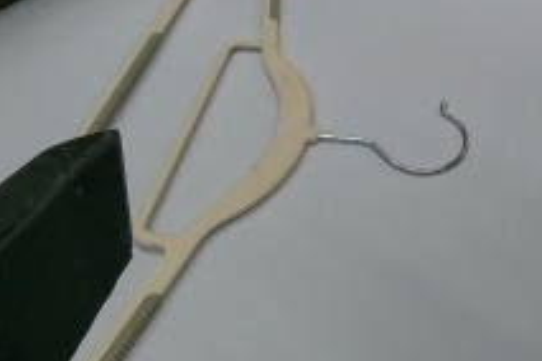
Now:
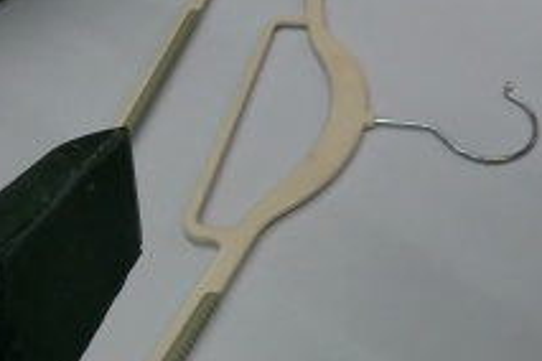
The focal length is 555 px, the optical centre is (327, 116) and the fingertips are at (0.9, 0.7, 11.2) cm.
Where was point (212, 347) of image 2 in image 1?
[152, 343]
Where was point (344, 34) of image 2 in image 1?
[296, 56]
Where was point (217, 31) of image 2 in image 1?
[177, 53]
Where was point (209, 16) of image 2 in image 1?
[171, 39]
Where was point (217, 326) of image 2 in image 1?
[158, 325]
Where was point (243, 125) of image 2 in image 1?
[194, 140]
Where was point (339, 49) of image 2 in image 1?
[290, 70]
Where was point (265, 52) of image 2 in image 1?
[220, 73]
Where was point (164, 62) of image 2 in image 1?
[124, 82]
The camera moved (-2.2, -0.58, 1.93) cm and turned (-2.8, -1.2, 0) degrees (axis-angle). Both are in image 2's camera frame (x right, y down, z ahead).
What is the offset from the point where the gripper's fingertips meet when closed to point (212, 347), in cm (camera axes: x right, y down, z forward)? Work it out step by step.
Match in image 1: (152, 343)
Lens distortion: small
Corrected for the turn = (152, 343) rotated by (2.8, 1.2, 0) degrees = (168, 311)
Disparity in x = 168 - 212 = -44 px
Pixels from centre = 168 - 327 = -159 px
Depth = (focal length * move right - pixels from centre * move ahead) / disparity = (555 * (-2.2) - (-159) * 1.93) / (-44) = (-1221 - (-306.87)) / (-44) = -914.13 / (-44) = 20.8 cm
Right of the camera = (x - centre x) * depth / focal length = (212 - 327) * 20.8 / 555 = -4.3 cm
Down from the camera = (y - centre y) * depth / focal length = (347 - 116) * 20.8 / 555 = 8.7 cm
Offset = (right, down, depth) - fingertips = (-4.3, 8.7, 20.8) - (0.9, 0.7, 11.2) = (-5.2, 8.0, 9.6) cm
Between the fingers? no
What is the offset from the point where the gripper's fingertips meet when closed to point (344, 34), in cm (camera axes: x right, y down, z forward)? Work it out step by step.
Match in image 1: (296, 56)
Lens distortion: small
Corrected for the turn = (296, 56) rotated by (2.8, 1.2, 0) degrees = (307, 28)
Disparity in x = 307 - 344 = -37 px
Pixels from centre = 307 - 327 = -20 px
Depth = (focal length * move right - pixels from centre * move ahead) / disparity = (555 * (-2.2) - (-20) * 1.93) / (-37) = (-1221 - (-38.6)) / (-37) = -1182.4 / (-37) = 32.0 cm
Right of the camera = (x - centre x) * depth / focal length = (344 - 327) * 32.0 / 555 = 1.0 cm
Down from the camera = (y - centre y) * depth / focal length = (34 - 116) * 32.0 / 555 = -4.7 cm
Offset = (right, down, depth) - fingertips = (1.0, -4.7, 32.0) - (0.9, 0.7, 11.2) = (0.1, -5.4, 20.8) cm
Between the fingers? no
